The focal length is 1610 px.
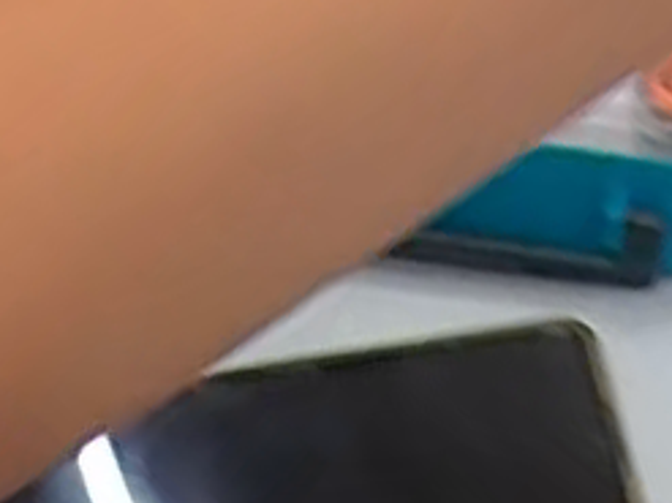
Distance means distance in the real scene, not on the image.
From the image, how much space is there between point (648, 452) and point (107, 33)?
16.8 centimetres

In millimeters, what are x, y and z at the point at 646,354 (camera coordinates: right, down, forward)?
(74, 24, 377)

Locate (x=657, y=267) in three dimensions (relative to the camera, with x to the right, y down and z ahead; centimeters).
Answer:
(7.9, 0.4, 39.2)

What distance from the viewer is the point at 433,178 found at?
0.274 m

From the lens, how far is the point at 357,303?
38.4 centimetres

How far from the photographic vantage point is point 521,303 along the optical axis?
0.387 metres

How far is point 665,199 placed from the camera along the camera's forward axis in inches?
14.71

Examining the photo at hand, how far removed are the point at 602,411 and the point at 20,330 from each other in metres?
0.151

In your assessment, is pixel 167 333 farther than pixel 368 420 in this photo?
No

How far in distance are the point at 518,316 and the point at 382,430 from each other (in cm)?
4.4

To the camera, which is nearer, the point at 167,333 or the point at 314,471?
the point at 167,333

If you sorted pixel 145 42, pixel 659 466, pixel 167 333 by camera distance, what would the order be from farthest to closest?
pixel 659 466 > pixel 167 333 > pixel 145 42

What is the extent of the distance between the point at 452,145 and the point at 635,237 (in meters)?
0.122

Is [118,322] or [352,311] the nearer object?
[118,322]

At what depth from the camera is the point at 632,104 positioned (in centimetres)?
39.1

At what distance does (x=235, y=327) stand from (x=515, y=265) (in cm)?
11.8

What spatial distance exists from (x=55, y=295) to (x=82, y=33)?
4.3 centimetres

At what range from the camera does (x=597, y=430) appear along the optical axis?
0.364 m

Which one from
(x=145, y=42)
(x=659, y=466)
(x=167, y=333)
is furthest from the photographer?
(x=659, y=466)

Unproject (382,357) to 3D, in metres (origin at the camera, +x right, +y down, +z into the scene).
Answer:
(0.011, 0.025, 0.383)

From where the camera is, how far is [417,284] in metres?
0.388

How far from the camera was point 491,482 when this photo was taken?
360 millimetres

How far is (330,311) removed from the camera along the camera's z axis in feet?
1.255
